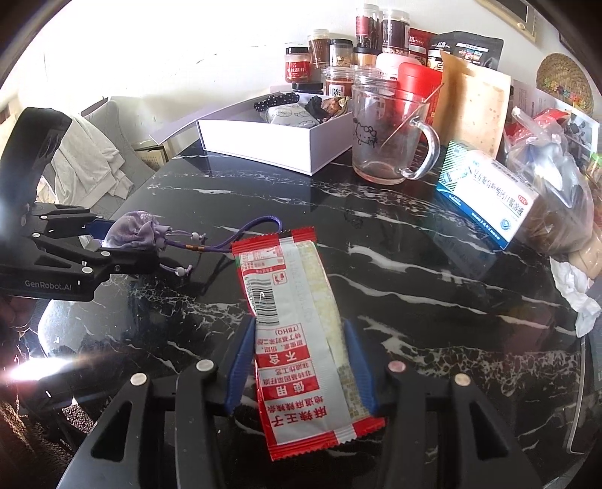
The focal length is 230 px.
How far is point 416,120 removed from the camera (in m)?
0.176

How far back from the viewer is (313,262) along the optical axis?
144 millimetres

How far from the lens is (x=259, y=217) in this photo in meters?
0.222

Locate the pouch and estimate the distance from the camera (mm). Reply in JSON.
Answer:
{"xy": [136, 230], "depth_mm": 142}

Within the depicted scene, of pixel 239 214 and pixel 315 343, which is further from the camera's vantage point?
pixel 239 214

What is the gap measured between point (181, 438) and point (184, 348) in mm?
108

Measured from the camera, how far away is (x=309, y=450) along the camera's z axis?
8.2 centimetres

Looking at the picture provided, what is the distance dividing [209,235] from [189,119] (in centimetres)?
51.0

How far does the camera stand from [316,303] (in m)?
0.126

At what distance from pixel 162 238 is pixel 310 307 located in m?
0.120

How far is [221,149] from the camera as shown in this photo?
0.329 meters

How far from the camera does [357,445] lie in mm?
98

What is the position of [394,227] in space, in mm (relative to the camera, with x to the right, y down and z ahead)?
(92, -31, 207)

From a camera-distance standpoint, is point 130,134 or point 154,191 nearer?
point 154,191

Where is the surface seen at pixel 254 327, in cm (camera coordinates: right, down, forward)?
(-2.2, 3.5, 11.4)

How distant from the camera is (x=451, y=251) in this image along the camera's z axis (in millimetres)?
185

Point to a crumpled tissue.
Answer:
[576,290]

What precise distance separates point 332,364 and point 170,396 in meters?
0.075

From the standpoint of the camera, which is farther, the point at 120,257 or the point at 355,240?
the point at 355,240
